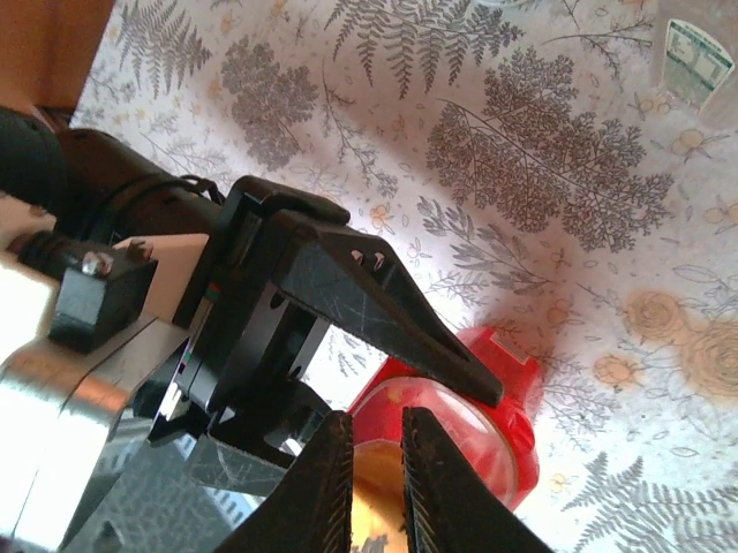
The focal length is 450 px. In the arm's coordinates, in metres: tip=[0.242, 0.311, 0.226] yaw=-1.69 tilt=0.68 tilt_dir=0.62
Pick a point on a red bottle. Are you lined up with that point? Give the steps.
Red bottle: at (496, 440)
Where the gripper would land if lowered vertically: (449, 388)
Offset right in the image ≈ 0.013 m
Offset up in the image ≈ -0.015 m
Image right, in the arm's axes = (cos(yaw), sin(yaw)) = (cos(-1.69), sin(-1.69)) = (-0.119, -0.993)
Image up, in the arm's axes = (-sin(yaw), cos(yaw)) = (0.993, -0.119)
Move = offset right × image right + offset up × image up = 0.013 × (-0.119, -0.993) + (-0.015) × (0.993, -0.119) = (-0.016, -0.011) m
Target = tip + move = (0.242, 0.311) + (-0.016, -0.011) = (0.226, 0.300) m
Length of the move = √((-0.016)² + (-0.011)²) = 0.019 m
Lined up (within 0.02 m)? 0.019 < 0.02, so yes
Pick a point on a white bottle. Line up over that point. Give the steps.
White bottle: at (695, 39)
Where the gripper would land if lowered vertically: (449, 388)
Offset right in the image ≈ 0.074 m
Offset up in the image ≈ 0.126 m
Image right, in the arm's axes = (cos(yaw), sin(yaw)) = (cos(-1.69), sin(-1.69)) = (-0.119, -0.993)
Image up, in the arm's axes = (-sin(yaw), cos(yaw)) = (0.993, -0.119)
Move = offset right × image right + offset up × image up = 0.074 × (-0.119, -0.993) + 0.126 × (0.993, -0.119) = (0.116, -0.088) m
Target = tip + move = (0.242, 0.311) + (0.116, -0.088) = (0.358, 0.223) m
Length of the move = √(0.116² + (-0.088)²) = 0.146 m
Lined up already (within 0.02 m)? 0.146 ≥ 0.02, so no
